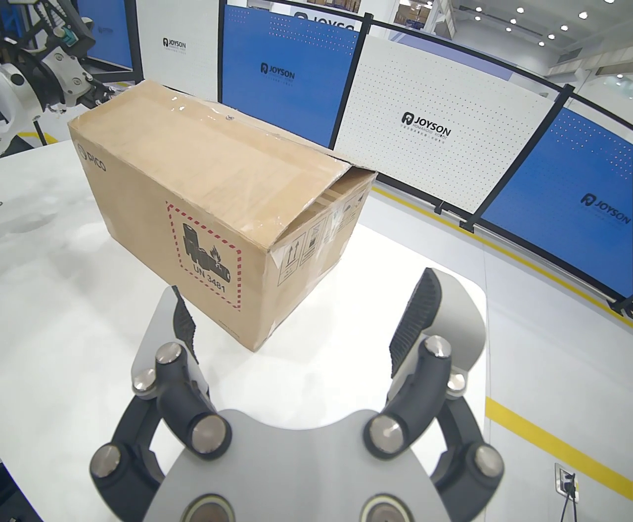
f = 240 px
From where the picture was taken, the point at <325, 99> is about 85 inches away.
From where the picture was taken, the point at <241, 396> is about 10 inches away.
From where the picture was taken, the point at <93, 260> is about 13 inches away.
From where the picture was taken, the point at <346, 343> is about 13 inches away.
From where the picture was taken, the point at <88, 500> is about 7 inches away.
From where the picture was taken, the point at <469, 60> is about 62 inches away.
